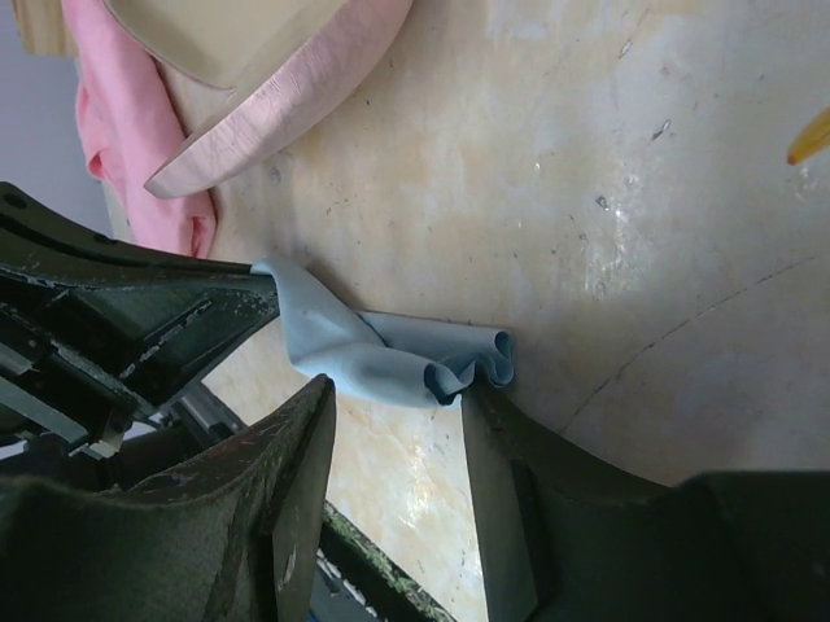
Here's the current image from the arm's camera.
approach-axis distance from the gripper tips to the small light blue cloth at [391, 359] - 0.2 in
